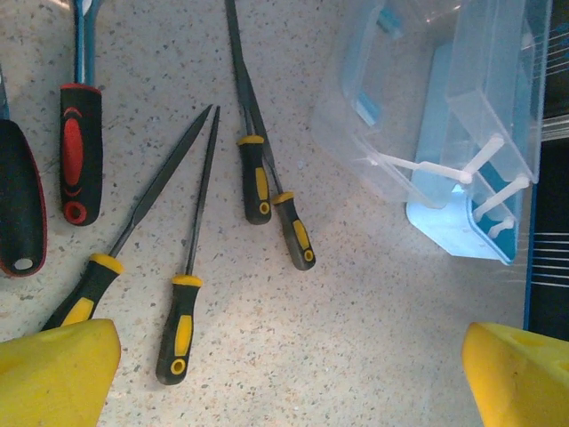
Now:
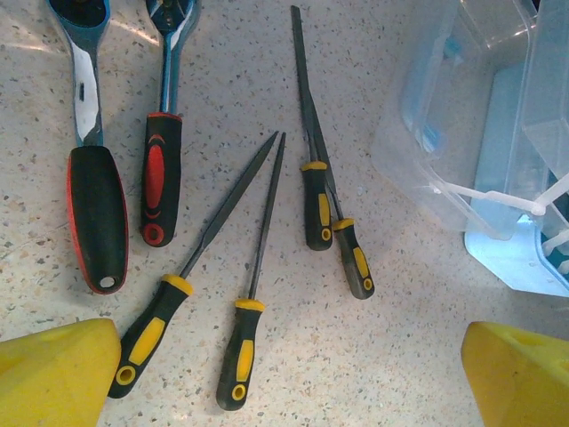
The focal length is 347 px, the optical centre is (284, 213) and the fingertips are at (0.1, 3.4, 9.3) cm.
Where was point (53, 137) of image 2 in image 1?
out of view
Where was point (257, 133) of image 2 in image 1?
[189, 107]
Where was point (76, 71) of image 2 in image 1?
out of view
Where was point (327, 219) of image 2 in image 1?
[265, 193]
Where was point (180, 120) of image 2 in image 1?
[98, 93]
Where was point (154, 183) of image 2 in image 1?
[72, 160]
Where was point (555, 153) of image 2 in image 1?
[476, 123]
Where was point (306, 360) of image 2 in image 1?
[249, 332]
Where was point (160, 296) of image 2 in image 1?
[88, 276]
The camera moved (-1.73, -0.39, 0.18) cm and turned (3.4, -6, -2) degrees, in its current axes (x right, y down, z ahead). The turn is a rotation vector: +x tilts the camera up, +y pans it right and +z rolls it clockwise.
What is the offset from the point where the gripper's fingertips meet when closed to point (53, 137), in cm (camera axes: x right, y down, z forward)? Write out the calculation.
Same point in image 1: out of view, so can't triangulate
Depth: about 15.9 cm
Right of the camera = (x - centre x) * depth / focal length = (53 - 284) * 15.9 / 347 = -10.6 cm
Down from the camera = (y - centre y) * depth / focal length = (137 - 213) * 15.9 / 347 = -3.5 cm
Offset = (right, down, depth) - fingertips = (-10.6, -3.5, 15.9) - (0.1, 3.4, 9.3) = (-10.7, -6.9, 6.6) cm
Between the fingers? no
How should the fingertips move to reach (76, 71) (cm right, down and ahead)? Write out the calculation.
Same point in image 1: out of view, so can't triangulate
Depth: about 15.9 cm
Right of the camera: about -9.7 cm
Down from the camera: about -6.6 cm
Offset = (right, down, depth) - fingertips = (-9.7, -6.6, 15.9) - (0.1, 3.4, 9.3) = (-9.8, -10.0, 6.6) cm
Between the fingers? no
